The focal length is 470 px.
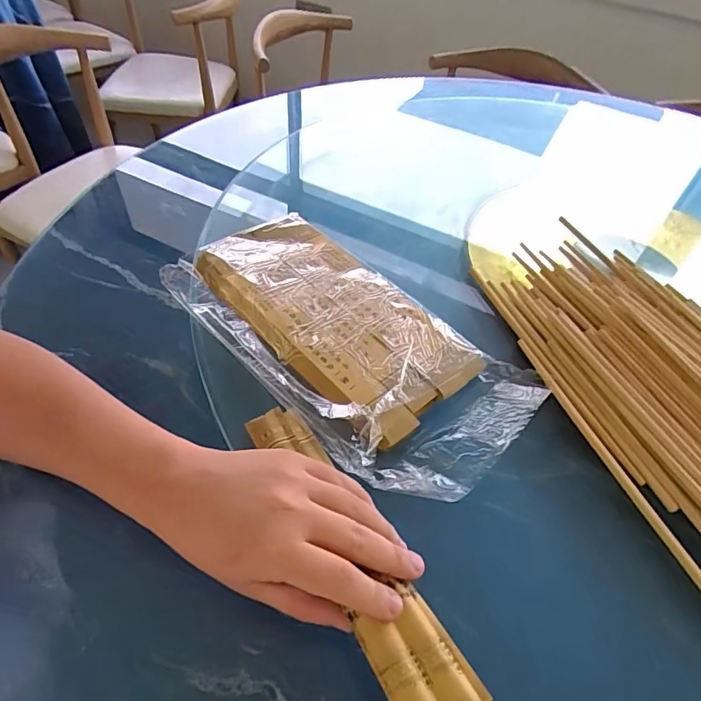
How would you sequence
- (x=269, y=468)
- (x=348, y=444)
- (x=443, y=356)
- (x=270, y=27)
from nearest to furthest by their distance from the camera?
1. (x=269, y=468)
2. (x=348, y=444)
3. (x=443, y=356)
4. (x=270, y=27)

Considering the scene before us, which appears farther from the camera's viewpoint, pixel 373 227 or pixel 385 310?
pixel 373 227

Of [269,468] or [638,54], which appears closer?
[269,468]

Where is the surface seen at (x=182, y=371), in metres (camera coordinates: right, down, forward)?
(-0.157, 0.020, 0.443)

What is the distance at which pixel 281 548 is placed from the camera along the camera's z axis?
0.835 feet

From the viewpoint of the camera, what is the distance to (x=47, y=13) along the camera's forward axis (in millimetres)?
1996

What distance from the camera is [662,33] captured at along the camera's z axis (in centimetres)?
148.4

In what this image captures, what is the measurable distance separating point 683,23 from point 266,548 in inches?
75.69

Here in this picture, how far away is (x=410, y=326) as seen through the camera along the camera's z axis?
0.421 metres

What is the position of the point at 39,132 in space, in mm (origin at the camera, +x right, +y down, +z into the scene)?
(-994, -696, 1516)

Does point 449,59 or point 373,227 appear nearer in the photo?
point 449,59

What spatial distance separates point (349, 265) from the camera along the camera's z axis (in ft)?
1.546

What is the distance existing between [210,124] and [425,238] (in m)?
1.277

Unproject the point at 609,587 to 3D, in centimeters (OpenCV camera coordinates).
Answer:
(18.5, 17.0, 33.9)

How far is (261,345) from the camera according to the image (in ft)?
1.312

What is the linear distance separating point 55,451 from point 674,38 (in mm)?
1972

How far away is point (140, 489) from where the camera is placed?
292 millimetres

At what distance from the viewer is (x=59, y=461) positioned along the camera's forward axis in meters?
0.316

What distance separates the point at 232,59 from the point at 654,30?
1375 millimetres

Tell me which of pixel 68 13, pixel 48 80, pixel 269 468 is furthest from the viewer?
pixel 68 13

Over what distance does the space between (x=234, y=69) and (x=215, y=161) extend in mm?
991

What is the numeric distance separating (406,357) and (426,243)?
1778 millimetres

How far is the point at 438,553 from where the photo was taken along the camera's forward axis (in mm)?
349
